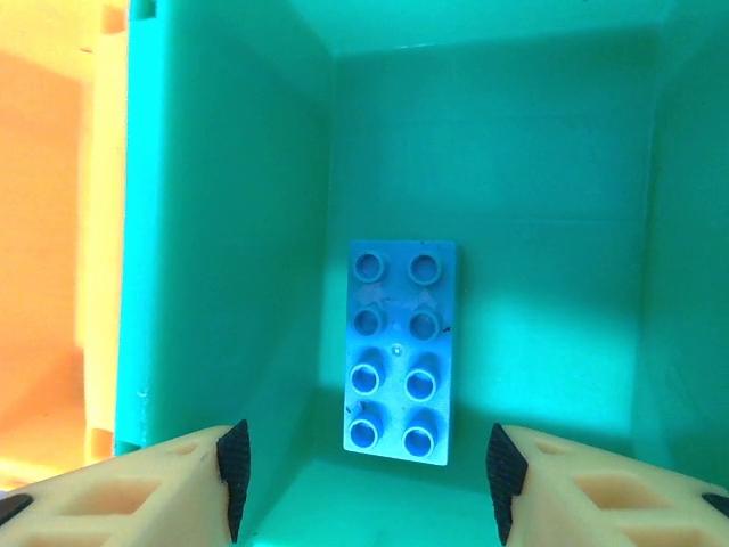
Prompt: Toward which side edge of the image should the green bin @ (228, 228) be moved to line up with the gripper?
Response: right

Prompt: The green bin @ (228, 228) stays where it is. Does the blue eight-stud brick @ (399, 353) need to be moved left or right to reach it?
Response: left

